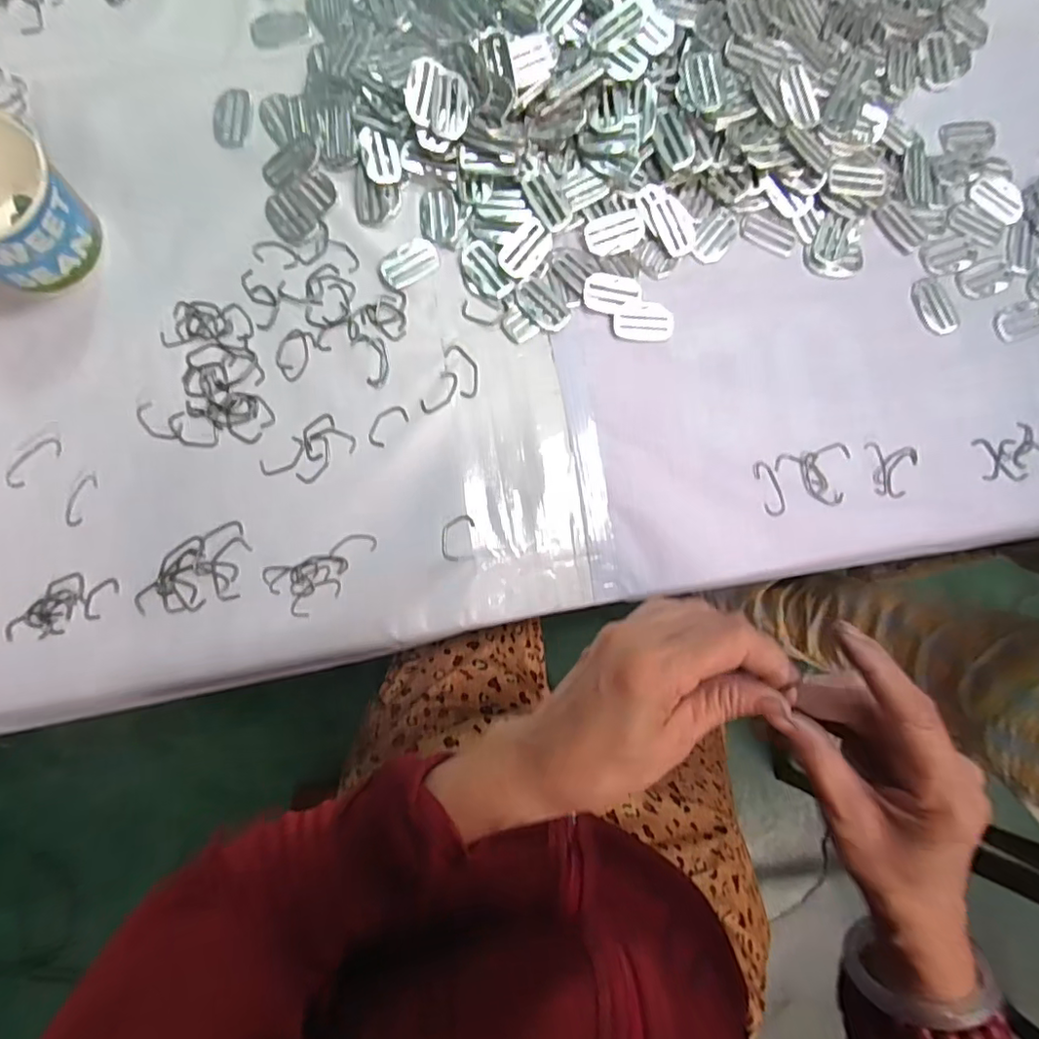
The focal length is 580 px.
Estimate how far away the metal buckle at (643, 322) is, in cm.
45.0
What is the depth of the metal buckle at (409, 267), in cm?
44.5
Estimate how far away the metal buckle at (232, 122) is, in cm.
45.2
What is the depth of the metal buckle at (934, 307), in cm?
46.8
